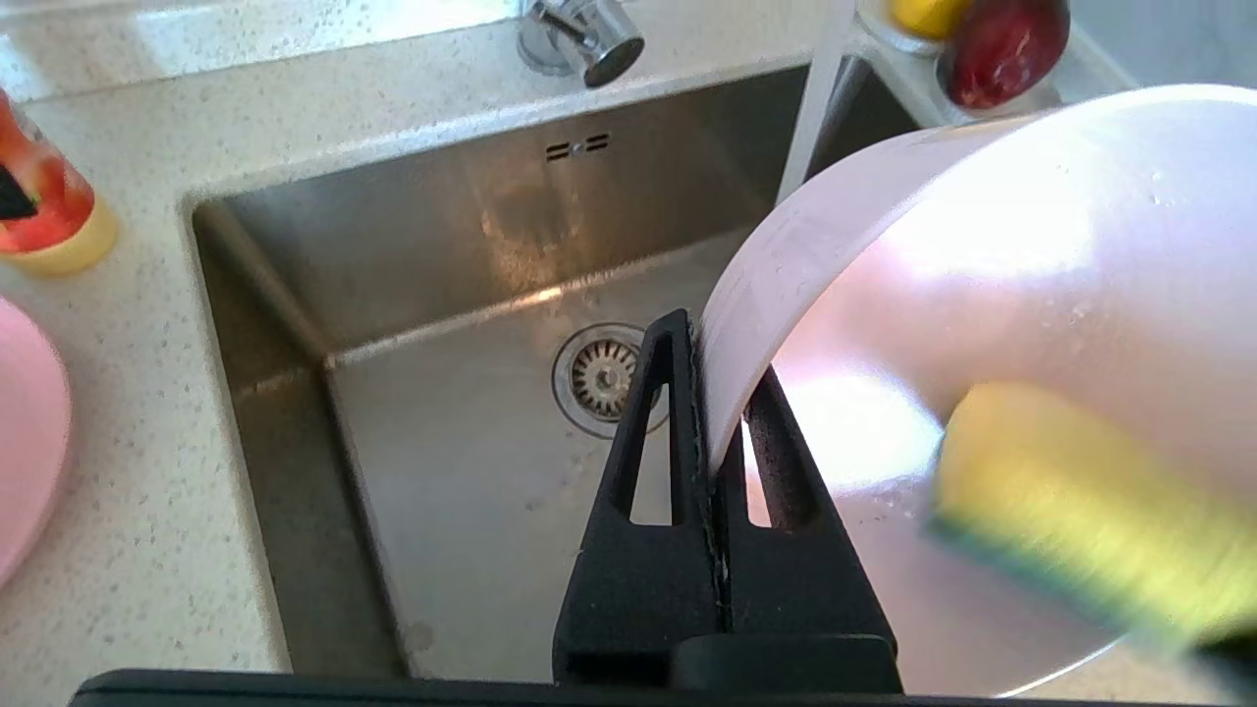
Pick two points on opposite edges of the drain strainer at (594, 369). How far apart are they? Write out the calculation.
Real span ≈ 10.6 cm
Endpoints: (579, 428), (606, 323)
Apparent span = √((606 − 579)² + (428 − 323)²) = 108 px
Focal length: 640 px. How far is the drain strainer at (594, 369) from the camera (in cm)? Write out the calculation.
Depth = focal length × real span ÷ apparent span = 640 × 10.6 ÷ 108 = 62.8 cm
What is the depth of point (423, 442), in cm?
54.4
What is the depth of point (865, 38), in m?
0.479
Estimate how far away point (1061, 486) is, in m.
0.145
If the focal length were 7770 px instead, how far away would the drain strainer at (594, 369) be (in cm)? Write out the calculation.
Depth = focal length × real span ÷ apparent span = 7770 × 10.6 ÷ 108 = 762.6 cm
